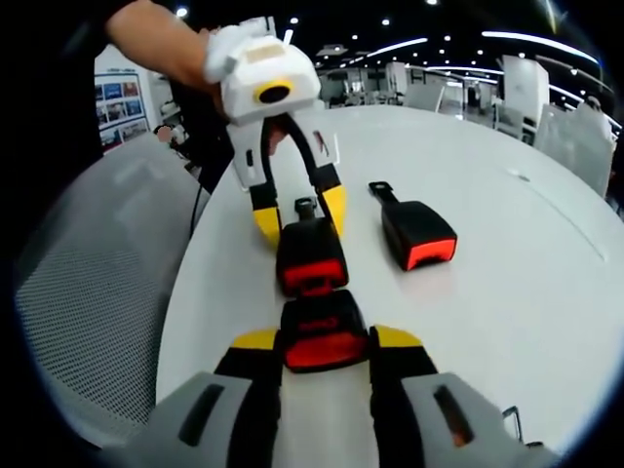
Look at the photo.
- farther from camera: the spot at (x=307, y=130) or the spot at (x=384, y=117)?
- The spot at (x=384, y=117).
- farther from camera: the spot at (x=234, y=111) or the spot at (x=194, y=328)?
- The spot at (x=194, y=328).
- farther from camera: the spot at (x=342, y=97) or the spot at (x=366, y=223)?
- The spot at (x=342, y=97).
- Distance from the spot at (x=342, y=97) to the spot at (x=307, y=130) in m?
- About 6.193 metres.
